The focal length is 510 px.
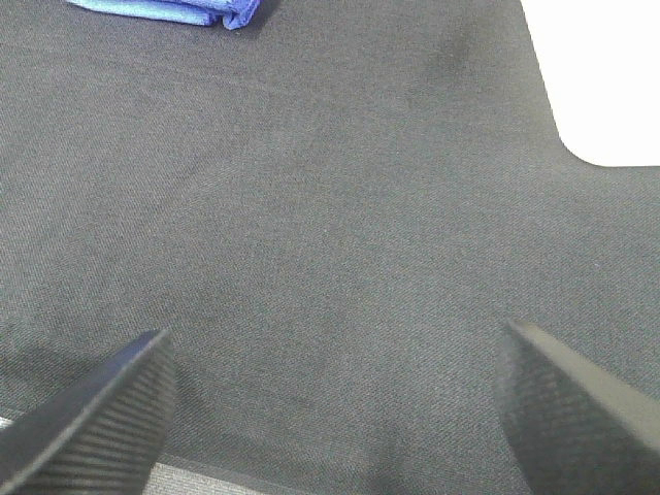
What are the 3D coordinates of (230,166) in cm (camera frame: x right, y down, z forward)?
(-7.4, -4.7, 38.5)

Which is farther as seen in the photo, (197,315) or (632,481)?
(197,315)

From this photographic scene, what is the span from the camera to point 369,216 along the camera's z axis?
14.22 inches

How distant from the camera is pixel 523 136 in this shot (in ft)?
1.270

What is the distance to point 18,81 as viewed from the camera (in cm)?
43.1

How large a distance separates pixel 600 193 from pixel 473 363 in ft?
0.509

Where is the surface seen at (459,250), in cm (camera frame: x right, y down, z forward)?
(8.7, 1.4, 34.8)

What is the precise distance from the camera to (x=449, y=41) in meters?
0.432

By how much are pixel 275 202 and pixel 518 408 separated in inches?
10.95

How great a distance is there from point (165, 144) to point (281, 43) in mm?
132

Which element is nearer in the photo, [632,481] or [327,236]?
[632,481]

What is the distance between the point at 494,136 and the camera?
38.8 cm

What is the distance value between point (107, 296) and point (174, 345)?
0.192 feet

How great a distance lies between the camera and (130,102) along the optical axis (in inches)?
16.38

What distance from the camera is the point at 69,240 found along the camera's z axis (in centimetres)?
36.2

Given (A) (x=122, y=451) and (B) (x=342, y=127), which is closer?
(A) (x=122, y=451)

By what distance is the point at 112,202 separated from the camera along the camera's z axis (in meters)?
0.374
